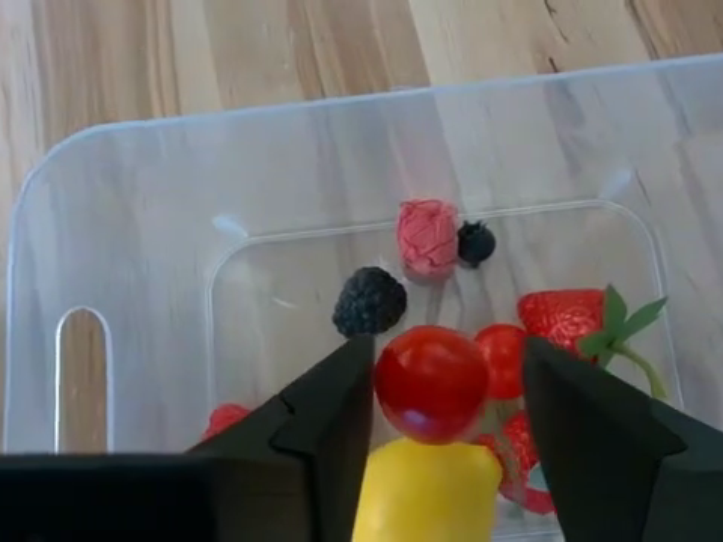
**What distance along the pointing axis separates the jaws from the dark berry located at <371, 303>, in cm? Reply in plain English.**
Roughly 5.1 cm ahead of the tips.

**From the wrist camera view, how far is the red tomato located at <431, 375> from the fingertips, in cm? Reply in plain English.**
My estimate: 1.0 cm.

**Does the end effector need a leftward or rightward shift to align with the dark berry located at <371, 303>? Reply in plain English.**
My answer: left.

